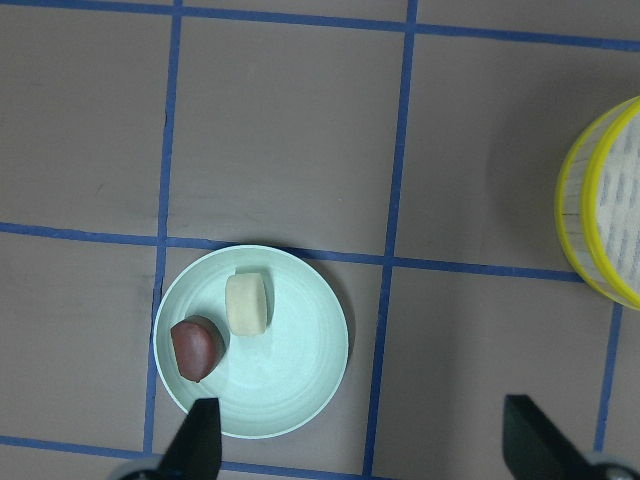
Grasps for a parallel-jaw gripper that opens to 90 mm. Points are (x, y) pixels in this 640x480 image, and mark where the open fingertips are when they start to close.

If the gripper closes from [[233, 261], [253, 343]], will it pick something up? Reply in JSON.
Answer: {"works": true}

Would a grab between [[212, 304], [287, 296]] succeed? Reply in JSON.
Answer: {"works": true}

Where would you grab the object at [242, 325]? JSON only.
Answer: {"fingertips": [[221, 301], [277, 300]]}

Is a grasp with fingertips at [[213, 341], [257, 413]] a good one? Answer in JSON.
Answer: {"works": false, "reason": "finger_hits_object"}

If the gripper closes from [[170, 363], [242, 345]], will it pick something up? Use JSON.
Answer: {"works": true}

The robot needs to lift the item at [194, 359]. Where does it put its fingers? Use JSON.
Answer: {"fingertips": [[198, 304], [207, 384]]}

